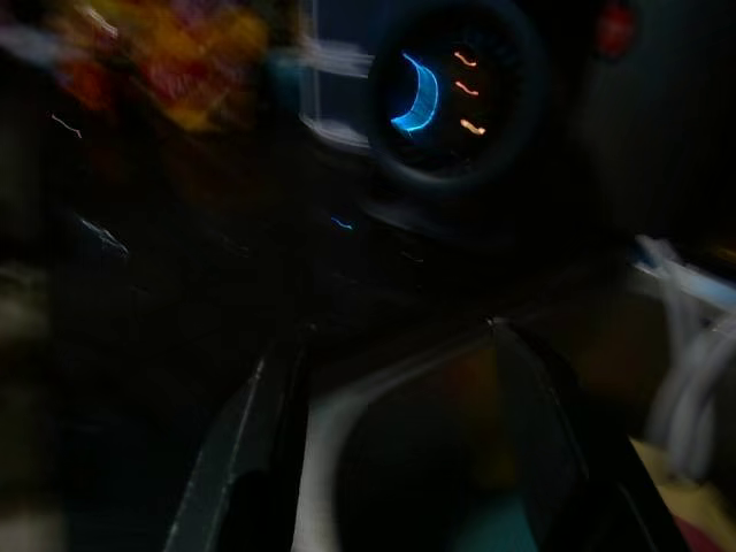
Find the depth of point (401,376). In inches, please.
approximately 12.7 in

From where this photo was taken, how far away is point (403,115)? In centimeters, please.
approximately 37.5 cm

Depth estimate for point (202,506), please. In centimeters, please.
approximately 6.2 cm

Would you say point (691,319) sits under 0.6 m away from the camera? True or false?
true

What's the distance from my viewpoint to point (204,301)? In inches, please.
approximately 11.7 in

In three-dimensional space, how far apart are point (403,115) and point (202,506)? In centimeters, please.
approximately 35.3 cm

